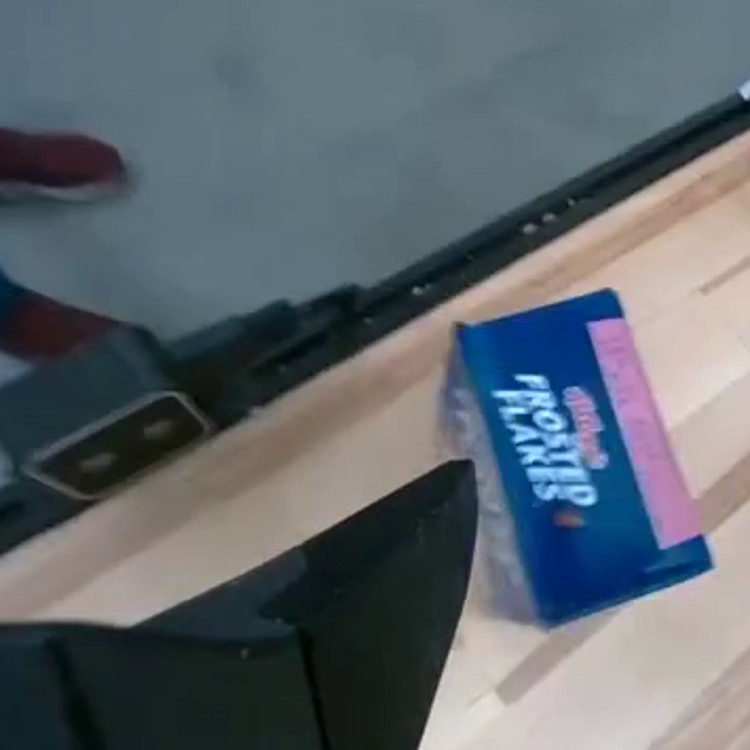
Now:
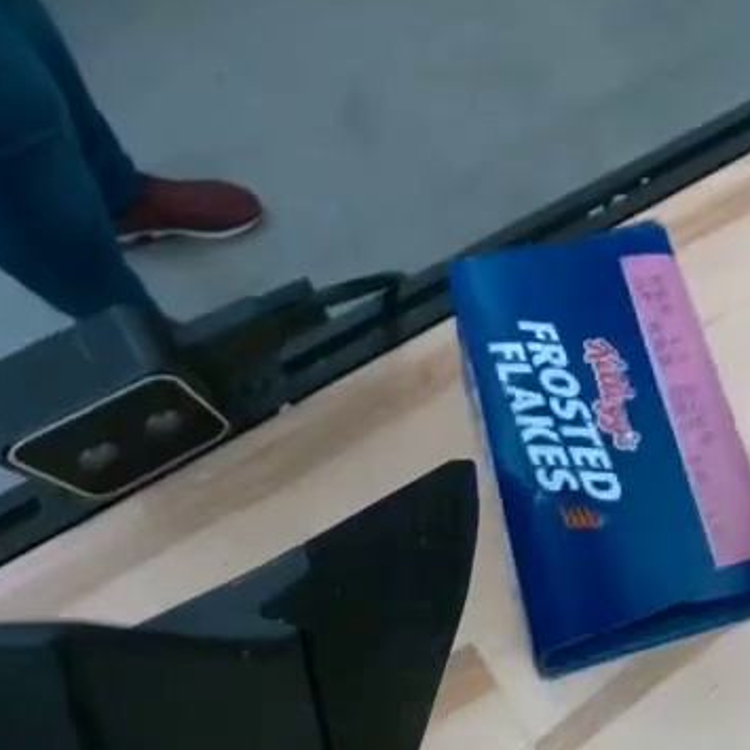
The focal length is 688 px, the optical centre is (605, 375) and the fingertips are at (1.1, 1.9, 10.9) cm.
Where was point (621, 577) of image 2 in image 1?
[594, 561]
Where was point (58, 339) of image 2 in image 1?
[62, 364]
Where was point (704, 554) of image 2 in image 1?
[651, 540]
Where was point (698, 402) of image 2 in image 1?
[646, 430]
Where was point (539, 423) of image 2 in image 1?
[535, 451]
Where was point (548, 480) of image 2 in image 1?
[542, 493]
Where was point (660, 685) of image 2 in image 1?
[596, 634]
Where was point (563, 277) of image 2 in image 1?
[545, 338]
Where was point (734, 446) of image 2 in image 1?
[670, 460]
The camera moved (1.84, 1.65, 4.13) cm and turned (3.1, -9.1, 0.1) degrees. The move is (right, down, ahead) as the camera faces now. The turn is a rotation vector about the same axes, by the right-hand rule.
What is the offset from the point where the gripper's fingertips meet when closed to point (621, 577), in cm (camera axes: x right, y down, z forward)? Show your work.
In image 1: (594, 561)
Lens distortion: small
With the camera's turn undone = (594, 561) rotated by (-3.1, 9.1, -0.1) degrees = (705, 604)
Shift in x = 705 − 621 = 84 px
Pixels from centre = 705 − 605 = 100 px
Depth = (focal length × move right − pixels from centre × move ahead) ÷ shift = (688 × 1.84 − 100 × 4.13) ÷ 84 = (1265.92 − 413) ÷ 84 = 852.92 ÷ 84 = 10.2 cm
Right of the camera = (x − centre x) × depth ÷ focal length = (621 − 605) × 10.2 ÷ 688 = 0.2 cm
Down from the camera = (y − centre y) × depth ÷ focal length = (577 − 375) × 10.2 ÷ 688 = 3.0 cm
Offset = (right, down, depth) − fingertips = (0.2, 3.0, 10.2) − (1.1, 1.9, 10.9) = (-0.9, 1.1, -0.7) cm
Would the fingertips close on that exact spot? yes
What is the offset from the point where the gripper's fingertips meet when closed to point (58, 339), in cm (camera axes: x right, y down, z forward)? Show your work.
In image 1: (62, 364)
Lens distortion: small
With the camera's turn undone = (62, 364) rotated by (-3.1, 9.1, -0.1) degrees = (221, 401)
Shift in x = 221 − 58 = 163 px
Pixels from centre = 221 − 605 = -384 px
Depth = (focal length × move right − pixels from centre × move ahead) ÷ shift = (688 × 1.84 − (-384) × 4.13) ÷ 163 = (1265.92 − (-1585.92)) ÷ 163 = 2851.84 ÷ 163 = 17.5 cm
Right of the camera ≈ -14.1 cm
Down from the camera ≈ -0.9 cm
Offset = (right, down, depth) − fingertips = (-14.1, -0.9, 17.5) − (1.1, 1.9, 10.9) = (-15.2, -2.8, 6.6) cm
Would the fingertips close on that exact spot? no
